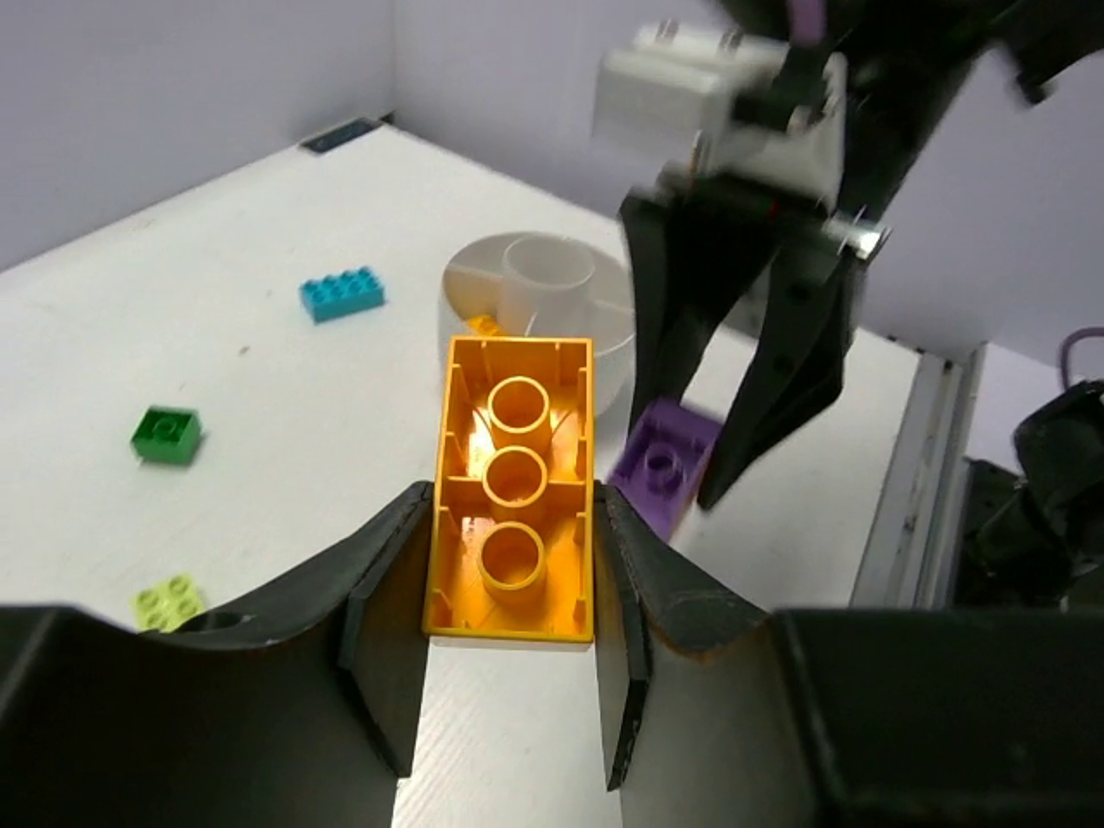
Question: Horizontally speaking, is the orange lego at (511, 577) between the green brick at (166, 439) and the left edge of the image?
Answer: no

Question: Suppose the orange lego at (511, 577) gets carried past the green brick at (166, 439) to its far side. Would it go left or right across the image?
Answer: left

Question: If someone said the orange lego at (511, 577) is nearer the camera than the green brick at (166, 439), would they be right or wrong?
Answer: right

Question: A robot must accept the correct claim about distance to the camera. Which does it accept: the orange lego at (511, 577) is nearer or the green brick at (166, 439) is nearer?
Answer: the orange lego is nearer

